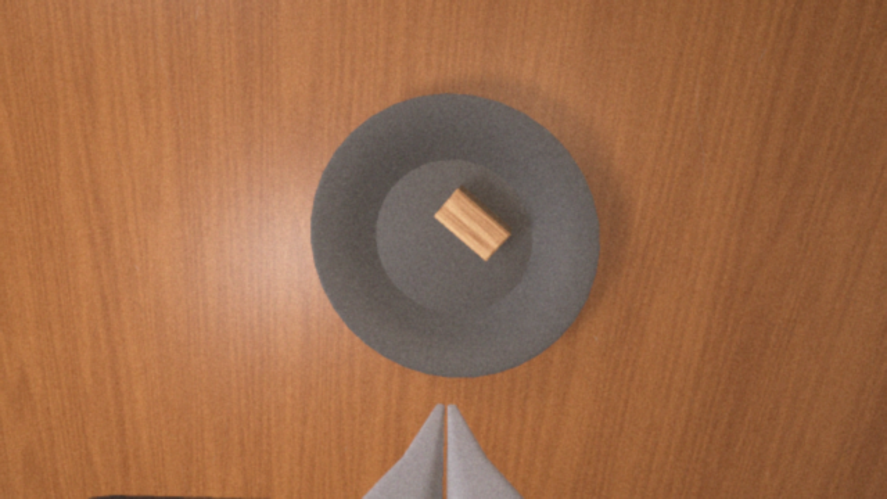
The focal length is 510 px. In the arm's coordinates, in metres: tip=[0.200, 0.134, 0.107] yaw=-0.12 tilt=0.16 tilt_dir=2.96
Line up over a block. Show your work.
Block: pixel (473, 222)
Going straight down, the gripper lands at: (496, 241)
Offset right in the picture ≈ -0.015 m
Offset up in the picture ≈ 0.011 m
Picture right, in the arm's axes = (cos(yaw), sin(yaw)) = (cos(-0.12), sin(-0.12)) = (0.993, -0.120)
Picture up, in the arm's axes = (-sin(yaw), cos(yaw)) = (0.120, 0.993)
Move = offset right * picture right + offset up * picture up = -0.015 * (0.993, -0.120) + 0.011 * (0.120, 0.993) = (-0.014, 0.013) m
Target = tip + move = (0.200, 0.134) + (-0.014, 0.013) = (0.186, 0.147) m
Length of the move = sqrt((-0.014)^2 + 0.013^2) = 0.019 m
Lined up before moving (within 0.02 m)? 0.019 < 0.02, so yes
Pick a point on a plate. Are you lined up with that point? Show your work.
Plate: pixel (424, 265)
Going straight down, the gripper lands at: (496, 241)
Offset right in the picture ≈ -0.049 m
Offset up in the picture ≈ -0.024 m
Picture right, in the arm's axes = (cos(yaw), sin(yaw)) = (cos(-0.12), sin(-0.12)) = (0.993, -0.120)
Picture up, in the arm's axes = (-sin(yaw), cos(yaw)) = (0.120, 0.993)
Move = offset right * picture right + offset up * picture up = -0.049 * (0.993, -0.120) + (-0.024) * (0.120, 0.993) = (-0.052, -0.018) m
Target = tip + move = (0.200, 0.134) + (-0.052, -0.018) = (0.148, 0.116) m
Length of the move = sqrt((-0.052)^2 + (-0.018)^2) = 0.055 m
Lined up (within 0.02 m)? 0.055 >= 0.02, so no
